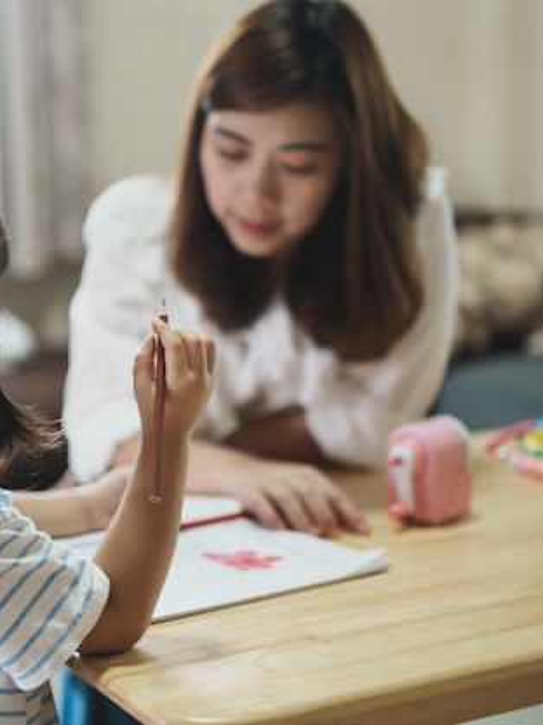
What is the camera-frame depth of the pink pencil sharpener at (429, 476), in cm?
130.6
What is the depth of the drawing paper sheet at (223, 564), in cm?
116.7
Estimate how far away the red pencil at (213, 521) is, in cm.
132.6
